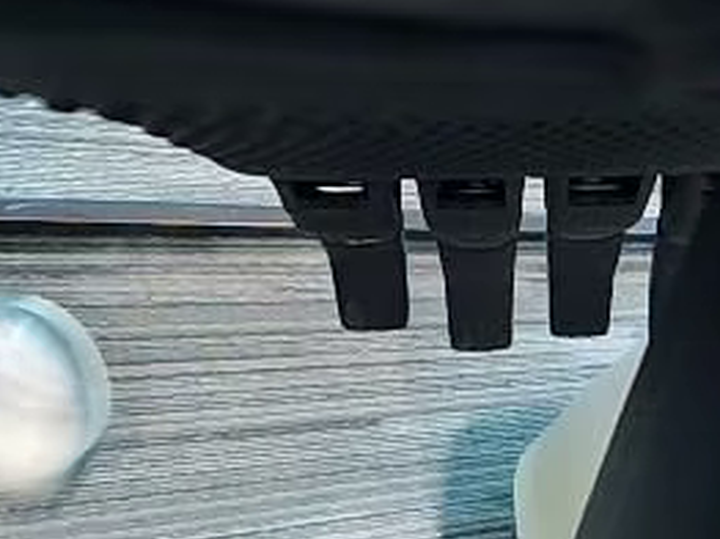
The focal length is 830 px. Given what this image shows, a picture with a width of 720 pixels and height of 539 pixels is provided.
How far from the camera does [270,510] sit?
0.61 m

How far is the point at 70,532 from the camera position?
1.931 ft

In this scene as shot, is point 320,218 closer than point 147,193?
Yes

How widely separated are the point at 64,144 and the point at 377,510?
0.35 metres

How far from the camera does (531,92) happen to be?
6.9 cm

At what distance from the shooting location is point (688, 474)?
0.07m

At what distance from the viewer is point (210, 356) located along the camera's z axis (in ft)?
2.09

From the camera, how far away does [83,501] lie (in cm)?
59.6

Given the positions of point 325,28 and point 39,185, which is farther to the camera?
point 39,185

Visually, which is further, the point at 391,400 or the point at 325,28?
the point at 391,400

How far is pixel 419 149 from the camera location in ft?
0.29

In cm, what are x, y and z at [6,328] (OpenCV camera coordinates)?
(-21.4, 3.7, 58.4)

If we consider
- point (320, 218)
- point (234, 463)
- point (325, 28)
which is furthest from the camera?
point (234, 463)

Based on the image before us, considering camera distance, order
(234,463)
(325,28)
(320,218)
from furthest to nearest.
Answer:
(234,463) → (320,218) → (325,28)

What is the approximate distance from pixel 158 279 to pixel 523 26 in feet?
2.00

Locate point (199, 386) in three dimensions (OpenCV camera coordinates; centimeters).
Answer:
(-10.9, 8.3, 63.1)

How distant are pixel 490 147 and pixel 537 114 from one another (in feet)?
0.04

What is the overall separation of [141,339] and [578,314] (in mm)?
516

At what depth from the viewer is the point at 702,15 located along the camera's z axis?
56 mm

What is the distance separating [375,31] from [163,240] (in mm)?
611

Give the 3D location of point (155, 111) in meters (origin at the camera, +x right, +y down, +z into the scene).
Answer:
(-0.017, -0.014, 0.079)

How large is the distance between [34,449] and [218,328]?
0.451 ft

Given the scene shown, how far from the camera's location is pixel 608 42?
0.06m
